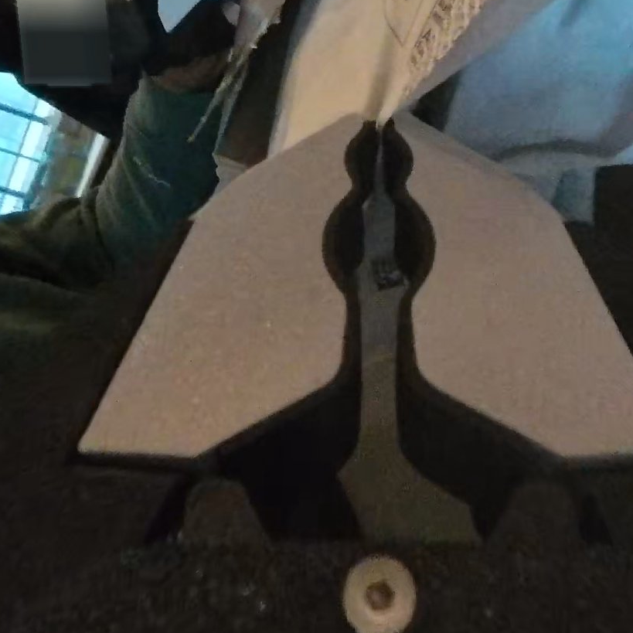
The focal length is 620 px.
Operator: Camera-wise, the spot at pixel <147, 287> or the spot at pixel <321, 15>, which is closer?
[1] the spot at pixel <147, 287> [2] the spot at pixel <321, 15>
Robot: 1
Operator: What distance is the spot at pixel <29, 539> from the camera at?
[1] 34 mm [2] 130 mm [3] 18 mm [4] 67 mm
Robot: 4
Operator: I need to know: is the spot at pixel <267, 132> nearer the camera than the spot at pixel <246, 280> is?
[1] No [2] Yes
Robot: 1
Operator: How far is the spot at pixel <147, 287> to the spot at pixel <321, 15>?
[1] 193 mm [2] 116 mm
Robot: 2
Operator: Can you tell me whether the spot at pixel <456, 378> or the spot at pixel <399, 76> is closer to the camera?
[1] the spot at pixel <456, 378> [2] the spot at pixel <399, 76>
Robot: 1
